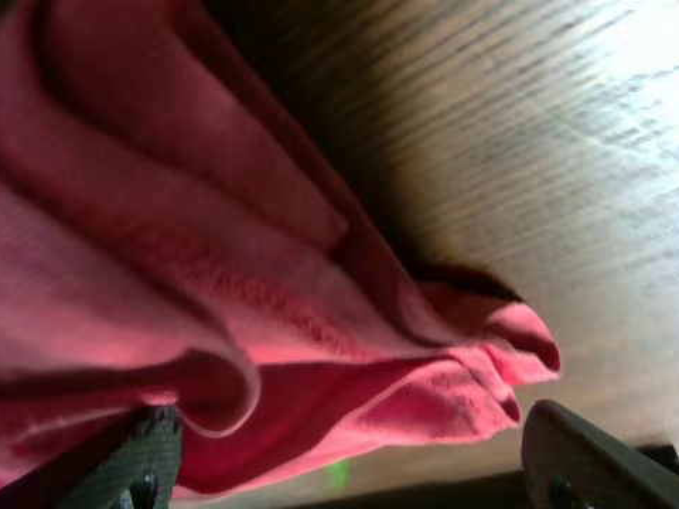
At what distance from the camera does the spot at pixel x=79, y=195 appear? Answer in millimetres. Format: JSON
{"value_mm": 69}
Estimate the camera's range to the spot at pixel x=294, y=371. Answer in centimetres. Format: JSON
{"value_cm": 11.0}
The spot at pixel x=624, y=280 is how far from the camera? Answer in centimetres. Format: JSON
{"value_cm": 10.8}
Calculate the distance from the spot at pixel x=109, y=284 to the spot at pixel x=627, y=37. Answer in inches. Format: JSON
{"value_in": 3.5}
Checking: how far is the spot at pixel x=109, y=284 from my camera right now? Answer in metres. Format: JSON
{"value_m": 0.078}
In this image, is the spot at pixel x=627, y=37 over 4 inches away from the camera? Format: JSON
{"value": false}
